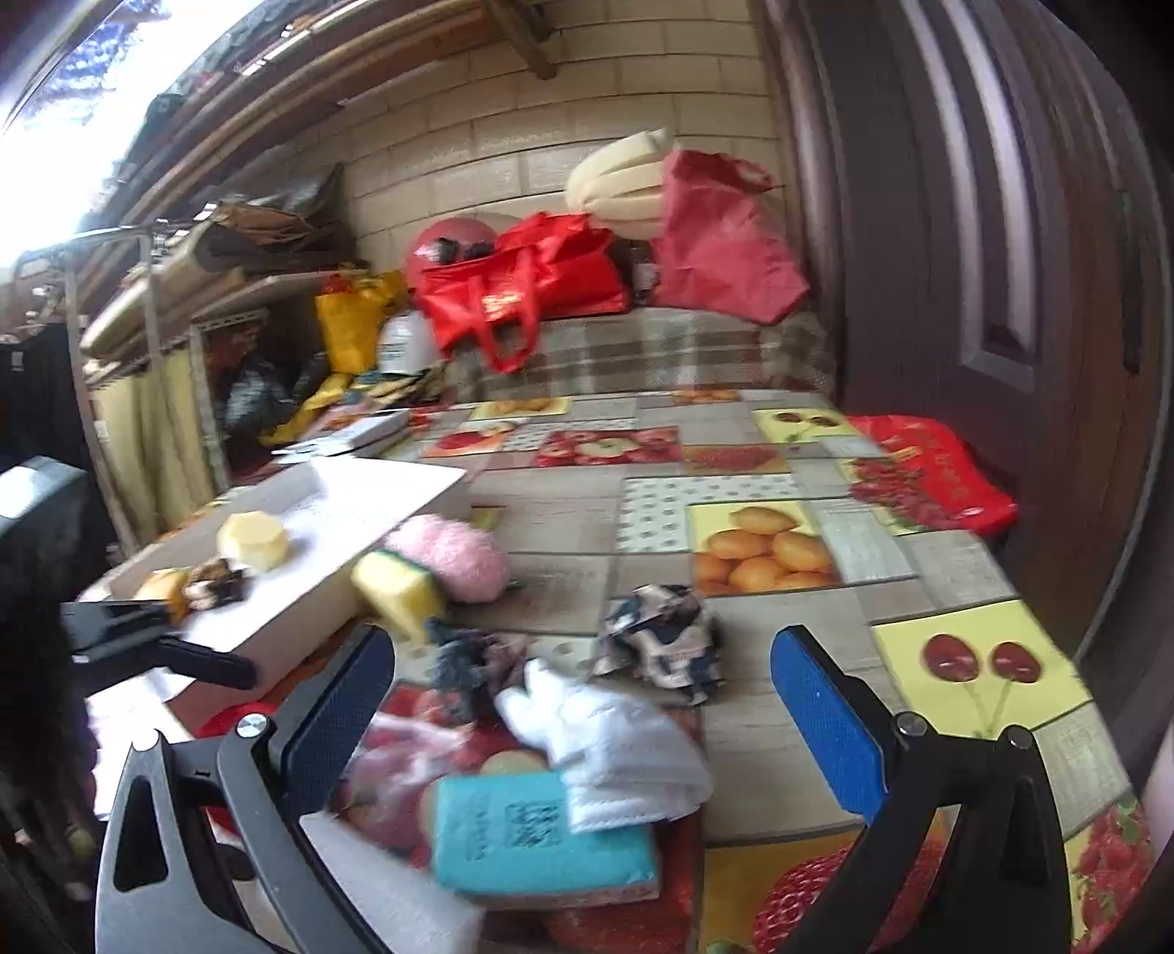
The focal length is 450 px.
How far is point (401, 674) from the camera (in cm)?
22.8
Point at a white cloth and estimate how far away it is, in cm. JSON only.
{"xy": [629, 766], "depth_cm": 11.4}
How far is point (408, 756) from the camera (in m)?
0.18
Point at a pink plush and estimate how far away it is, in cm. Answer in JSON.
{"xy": [462, 555], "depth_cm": 25.5}
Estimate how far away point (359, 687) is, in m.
0.09
